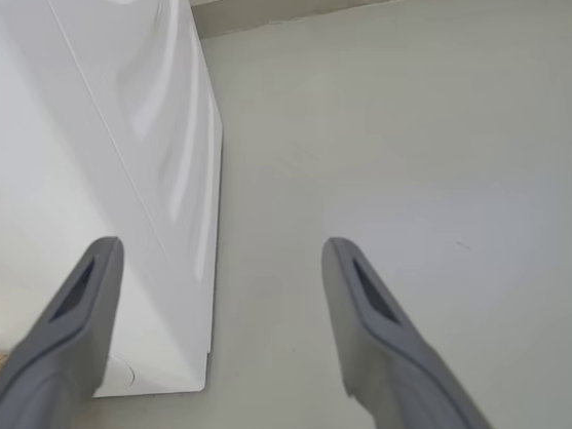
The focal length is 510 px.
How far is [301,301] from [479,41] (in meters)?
0.578

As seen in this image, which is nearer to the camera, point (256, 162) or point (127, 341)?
point (127, 341)

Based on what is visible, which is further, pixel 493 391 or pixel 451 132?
pixel 451 132

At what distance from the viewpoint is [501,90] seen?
788mm

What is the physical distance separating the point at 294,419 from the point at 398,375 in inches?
17.41

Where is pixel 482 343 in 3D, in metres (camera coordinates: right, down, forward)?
(0.186, 0.125, 0.520)

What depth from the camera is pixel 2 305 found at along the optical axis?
0.361 m

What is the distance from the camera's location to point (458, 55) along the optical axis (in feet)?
2.847

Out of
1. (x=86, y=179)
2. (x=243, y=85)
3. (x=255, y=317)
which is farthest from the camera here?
(x=243, y=85)

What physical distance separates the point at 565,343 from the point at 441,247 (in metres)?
0.151

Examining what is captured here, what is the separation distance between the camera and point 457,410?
0.239 feet

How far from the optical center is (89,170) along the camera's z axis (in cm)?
28.5

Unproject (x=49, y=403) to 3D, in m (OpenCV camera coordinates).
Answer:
(-0.033, 0.027, 0.066)

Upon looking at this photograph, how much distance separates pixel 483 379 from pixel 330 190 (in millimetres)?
297

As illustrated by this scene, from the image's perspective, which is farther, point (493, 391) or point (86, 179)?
point (493, 391)

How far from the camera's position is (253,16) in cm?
104.0

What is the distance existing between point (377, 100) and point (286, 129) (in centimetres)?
14.9

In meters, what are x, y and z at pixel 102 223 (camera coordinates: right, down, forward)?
(-0.115, 0.006, 0.304)

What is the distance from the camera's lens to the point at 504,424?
0.465 meters

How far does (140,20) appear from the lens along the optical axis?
1.390 ft

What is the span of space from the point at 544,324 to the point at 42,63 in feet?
1.648

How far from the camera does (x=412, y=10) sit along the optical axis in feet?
3.291

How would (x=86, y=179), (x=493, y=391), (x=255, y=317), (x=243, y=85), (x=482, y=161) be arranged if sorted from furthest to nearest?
(x=243, y=85) → (x=482, y=161) → (x=255, y=317) → (x=493, y=391) → (x=86, y=179)
